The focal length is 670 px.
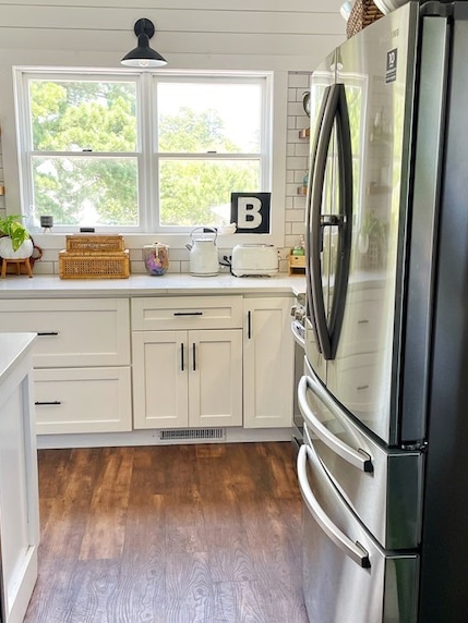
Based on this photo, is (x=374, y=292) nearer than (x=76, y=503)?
Yes

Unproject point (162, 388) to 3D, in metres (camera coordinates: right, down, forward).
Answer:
(-0.38, 0.41, 3.55)

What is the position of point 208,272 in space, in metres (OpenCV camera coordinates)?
(-0.15, -0.22, 3.91)

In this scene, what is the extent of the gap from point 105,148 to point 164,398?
5.24ft

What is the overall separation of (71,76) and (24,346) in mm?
2476

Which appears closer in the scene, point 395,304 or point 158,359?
point 395,304

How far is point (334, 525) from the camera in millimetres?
1720

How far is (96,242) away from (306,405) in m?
2.24

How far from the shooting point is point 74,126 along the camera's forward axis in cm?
406

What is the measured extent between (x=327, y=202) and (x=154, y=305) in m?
1.83

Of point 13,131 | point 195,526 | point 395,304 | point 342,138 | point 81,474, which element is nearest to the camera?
point 395,304

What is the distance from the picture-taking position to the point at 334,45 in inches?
158

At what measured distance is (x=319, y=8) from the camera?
3.96 metres

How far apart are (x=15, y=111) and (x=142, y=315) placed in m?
1.47

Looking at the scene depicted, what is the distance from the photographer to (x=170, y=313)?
3.50 meters

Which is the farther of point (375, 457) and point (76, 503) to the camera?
point (76, 503)

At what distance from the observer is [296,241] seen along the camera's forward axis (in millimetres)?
4149

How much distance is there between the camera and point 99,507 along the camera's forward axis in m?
2.96

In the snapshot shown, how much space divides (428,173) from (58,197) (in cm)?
314

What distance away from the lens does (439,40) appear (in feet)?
4.30

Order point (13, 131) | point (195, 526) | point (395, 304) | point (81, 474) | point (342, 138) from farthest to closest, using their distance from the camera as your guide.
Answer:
point (13, 131)
point (81, 474)
point (195, 526)
point (342, 138)
point (395, 304)

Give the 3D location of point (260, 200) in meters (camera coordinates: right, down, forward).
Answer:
(0.16, -0.67, 4.10)

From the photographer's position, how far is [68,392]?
11.5 ft
